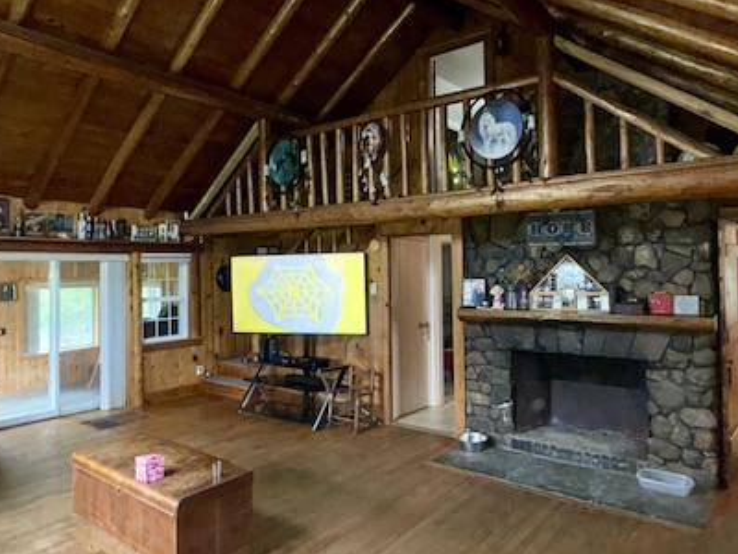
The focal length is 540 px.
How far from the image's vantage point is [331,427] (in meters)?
5.82

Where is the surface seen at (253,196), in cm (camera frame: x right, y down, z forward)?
(-139, -98, 649)

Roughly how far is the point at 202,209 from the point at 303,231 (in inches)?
57.3

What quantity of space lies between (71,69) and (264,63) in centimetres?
176

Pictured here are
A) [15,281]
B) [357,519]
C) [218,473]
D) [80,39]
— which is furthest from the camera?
[15,281]

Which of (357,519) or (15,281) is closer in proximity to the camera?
(357,519)

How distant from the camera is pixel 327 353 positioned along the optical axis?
263 inches

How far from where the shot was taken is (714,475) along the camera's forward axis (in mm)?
4054

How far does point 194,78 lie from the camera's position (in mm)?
5229

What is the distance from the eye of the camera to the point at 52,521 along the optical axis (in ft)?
12.1

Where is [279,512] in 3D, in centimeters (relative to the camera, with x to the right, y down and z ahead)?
(-62, 163, 380)

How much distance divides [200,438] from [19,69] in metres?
3.71

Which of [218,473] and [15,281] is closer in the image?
[218,473]

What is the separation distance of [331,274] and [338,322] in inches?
20.6

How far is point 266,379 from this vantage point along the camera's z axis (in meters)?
6.33

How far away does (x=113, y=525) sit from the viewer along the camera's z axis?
3.18m

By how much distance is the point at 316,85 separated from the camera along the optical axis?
6.00m

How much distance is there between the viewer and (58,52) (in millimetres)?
4198

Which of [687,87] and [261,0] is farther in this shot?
[261,0]

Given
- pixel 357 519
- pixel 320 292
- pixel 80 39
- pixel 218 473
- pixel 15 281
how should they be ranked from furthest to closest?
pixel 15 281, pixel 320 292, pixel 80 39, pixel 357 519, pixel 218 473

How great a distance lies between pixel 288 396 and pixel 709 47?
5732 mm

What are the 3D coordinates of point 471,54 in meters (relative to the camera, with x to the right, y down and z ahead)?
(1.13, -2.46, 5.87)

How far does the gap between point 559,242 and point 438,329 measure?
8.02 ft
